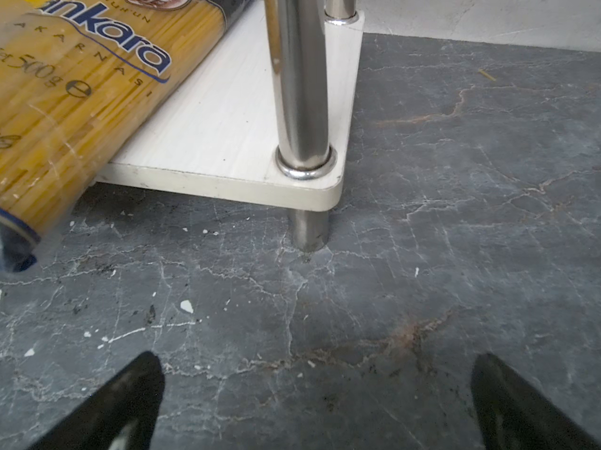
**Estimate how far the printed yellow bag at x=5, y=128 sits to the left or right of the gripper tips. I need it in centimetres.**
left by 12.3

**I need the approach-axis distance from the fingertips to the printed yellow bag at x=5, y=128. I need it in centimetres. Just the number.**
6.2

